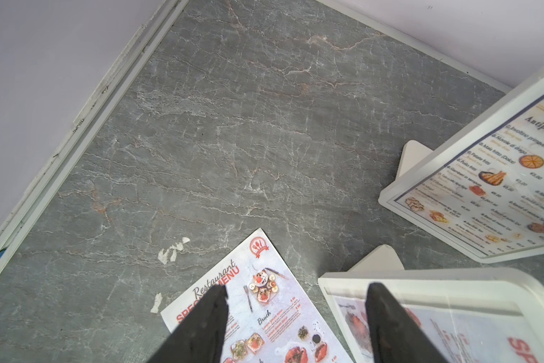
required lateral move for the Special Menu holder at (523, 188)	Right.
the Special Menu holder at (523, 188) offset from the fingertips along pointing direction	128 mm.
